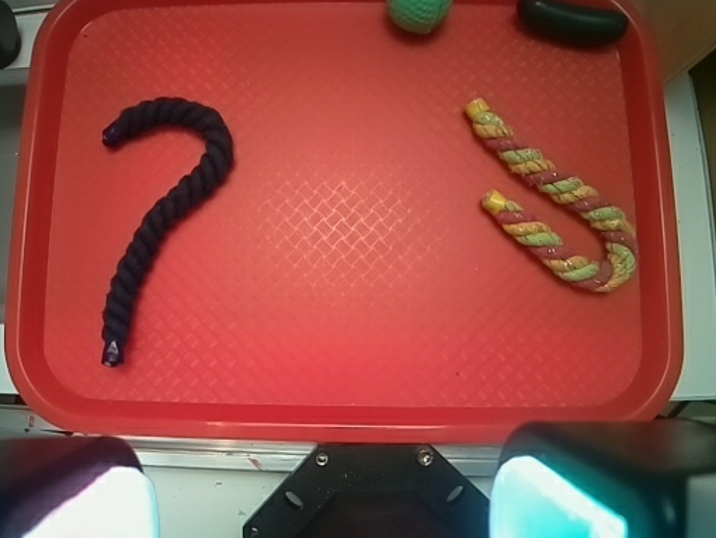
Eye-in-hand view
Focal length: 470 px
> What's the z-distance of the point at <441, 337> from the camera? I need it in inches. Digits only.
11.4
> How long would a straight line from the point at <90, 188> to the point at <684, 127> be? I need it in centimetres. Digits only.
40.5
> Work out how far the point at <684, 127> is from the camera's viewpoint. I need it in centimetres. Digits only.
32.9
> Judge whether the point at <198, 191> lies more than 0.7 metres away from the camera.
no
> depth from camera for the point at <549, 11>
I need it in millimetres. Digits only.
310
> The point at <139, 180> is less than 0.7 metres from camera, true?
yes
